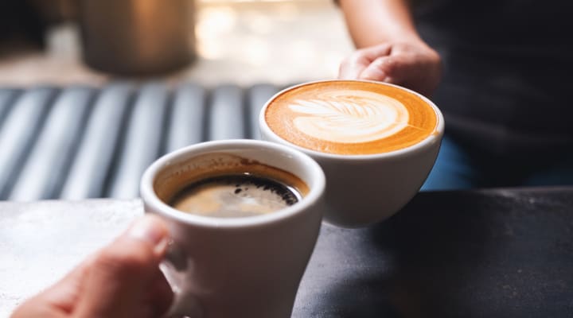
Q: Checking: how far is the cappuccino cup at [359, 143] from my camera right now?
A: Close to 48.0 centimeters.
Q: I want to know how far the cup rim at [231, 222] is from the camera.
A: It's 38.5 centimeters away.
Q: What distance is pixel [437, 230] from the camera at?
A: I'd say 54.7 centimeters.
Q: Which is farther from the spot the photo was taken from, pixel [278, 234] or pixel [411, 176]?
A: Pixel [411, 176] lies farther out.
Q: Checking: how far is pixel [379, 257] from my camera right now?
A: I'd estimate 52.2 centimeters.
